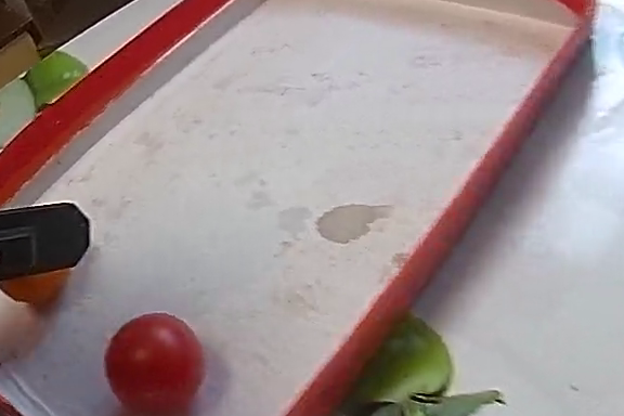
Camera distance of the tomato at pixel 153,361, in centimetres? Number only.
19.7
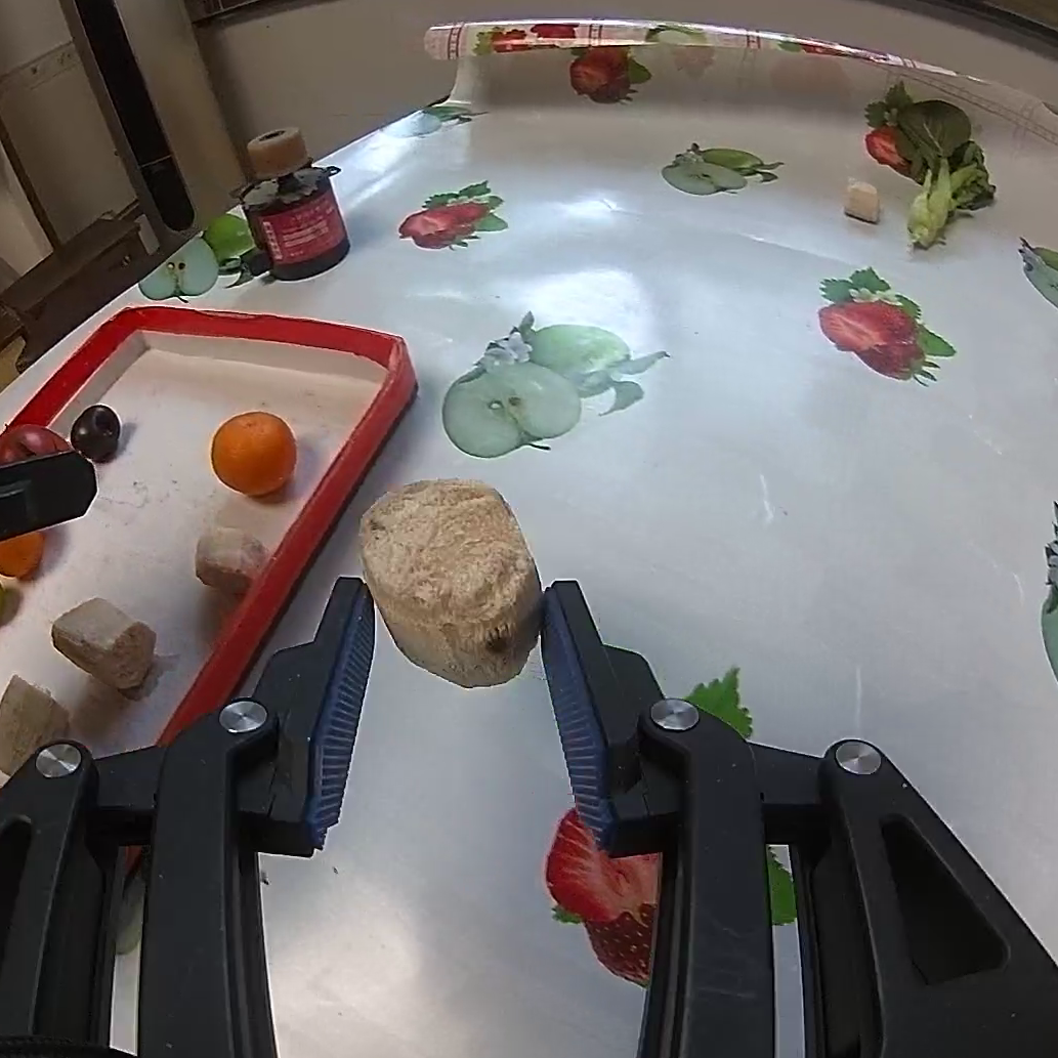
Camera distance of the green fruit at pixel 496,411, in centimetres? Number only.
26.6
